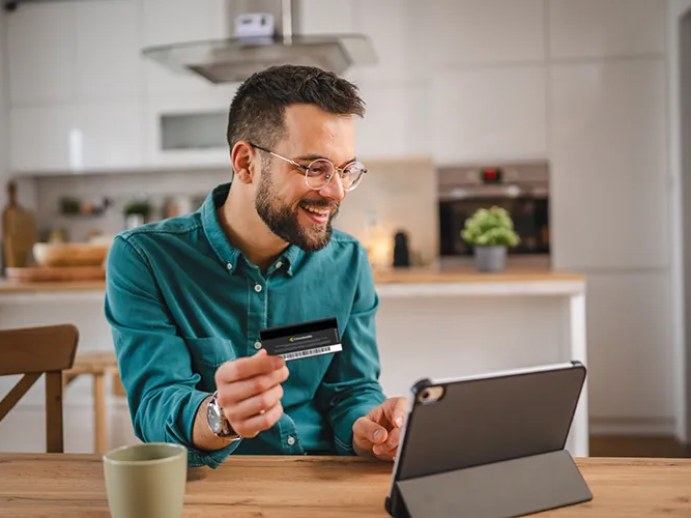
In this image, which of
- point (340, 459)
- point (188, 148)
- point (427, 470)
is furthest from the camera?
point (188, 148)

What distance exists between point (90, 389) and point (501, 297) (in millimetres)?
1762

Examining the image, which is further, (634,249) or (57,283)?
(634,249)

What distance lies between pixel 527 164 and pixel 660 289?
3.19ft

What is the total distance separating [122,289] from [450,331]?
1.97 meters

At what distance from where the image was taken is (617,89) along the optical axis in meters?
4.14

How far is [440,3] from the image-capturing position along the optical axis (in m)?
4.29

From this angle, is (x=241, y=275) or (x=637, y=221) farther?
(x=637, y=221)

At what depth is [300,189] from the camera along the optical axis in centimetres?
131

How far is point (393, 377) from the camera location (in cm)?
312

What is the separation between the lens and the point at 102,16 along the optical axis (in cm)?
466

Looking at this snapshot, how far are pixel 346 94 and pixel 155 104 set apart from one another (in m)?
3.53

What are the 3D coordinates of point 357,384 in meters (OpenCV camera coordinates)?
(0.02, 0.24, 1.46)

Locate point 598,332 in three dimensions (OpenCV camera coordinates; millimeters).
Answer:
(1366, 395, 4176)

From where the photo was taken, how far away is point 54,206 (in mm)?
5130

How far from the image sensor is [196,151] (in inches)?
180

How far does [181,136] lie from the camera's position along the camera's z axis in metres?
4.61

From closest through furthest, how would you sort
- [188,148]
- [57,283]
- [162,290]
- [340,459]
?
[340,459] < [162,290] < [57,283] < [188,148]

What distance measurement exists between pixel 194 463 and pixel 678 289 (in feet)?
11.7

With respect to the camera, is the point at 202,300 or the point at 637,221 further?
the point at 637,221

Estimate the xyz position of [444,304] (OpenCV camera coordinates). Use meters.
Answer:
(0.40, 0.18, 3.09)

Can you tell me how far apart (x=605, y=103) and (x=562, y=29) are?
1.53 ft

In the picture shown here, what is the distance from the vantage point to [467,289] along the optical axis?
2.97m
